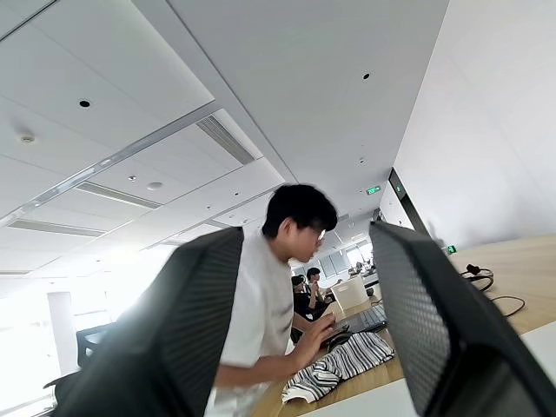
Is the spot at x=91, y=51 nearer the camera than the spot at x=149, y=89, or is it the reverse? The spot at x=91, y=51 is closer.
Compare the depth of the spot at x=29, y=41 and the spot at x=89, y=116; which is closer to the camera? It looks like the spot at x=29, y=41 is nearer.
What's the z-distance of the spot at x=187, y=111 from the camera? 1.52 m.
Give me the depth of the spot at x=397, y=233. 0.08 m.
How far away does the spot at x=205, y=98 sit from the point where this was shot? About 1.49 m.
